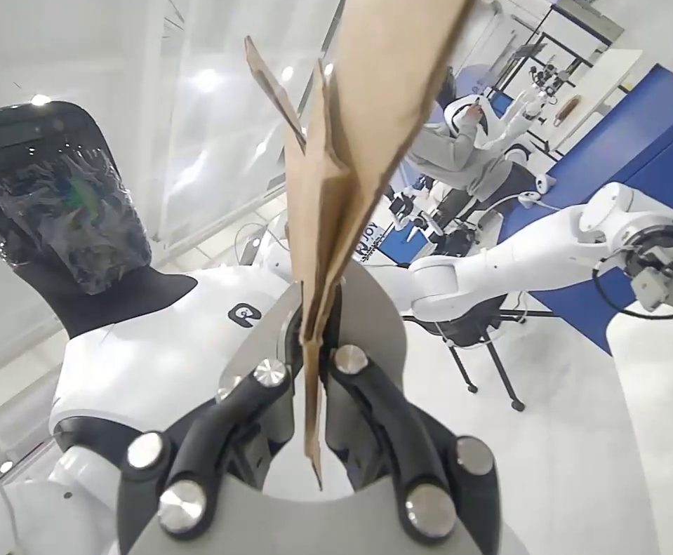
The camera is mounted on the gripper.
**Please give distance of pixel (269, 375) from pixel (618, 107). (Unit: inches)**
About 57.9 in.

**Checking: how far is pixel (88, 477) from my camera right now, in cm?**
About 26.2 cm from the camera.

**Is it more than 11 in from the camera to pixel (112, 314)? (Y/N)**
Y

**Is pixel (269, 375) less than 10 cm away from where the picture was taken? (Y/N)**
Y

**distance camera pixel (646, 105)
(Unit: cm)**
Approximately 93.5 cm.

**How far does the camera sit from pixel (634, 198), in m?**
0.443 m from the camera.

